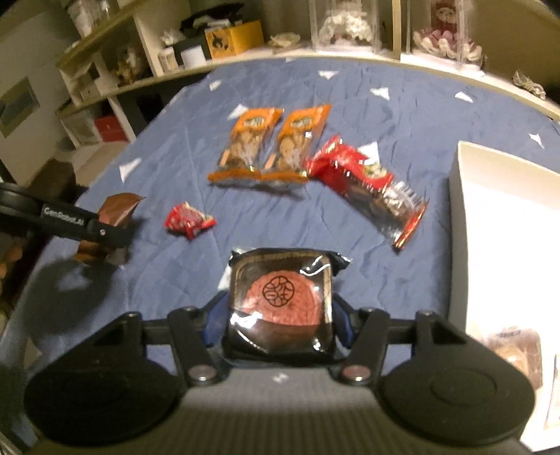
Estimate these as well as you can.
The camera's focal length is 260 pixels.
What is the depth value of the spot at [286, 322] in meters? Reply in plain English. -> It's roughly 0.122 m from the lens.
Is the spot at [93, 265] more remote from the camera than the spot at [233, 118]? Answer yes or no. -> No
What's the distance from my viewpoint to the spot at [133, 262] in meters? Reply in plain English. -> 0.235 m or so.
Which of the spot at [399, 71] and the spot at [404, 230] is at the greater distance from the camera? Reply in plain English. -> It would be the spot at [399, 71].
Now find how far the spot at [93, 265] is from the spot at [303, 169]. Use meters. Reply in plain English. -> Roughly 0.249 m.
Tell me the distance from the camera to the spot at [303, 169]. Use meters. Reply in plain English. -> Approximately 0.242 m.
Kindly provide the distance between the spot at [399, 71] and the spot at [133, 262]. Use meters. Reply in plain English. -> About 0.530 m apart.
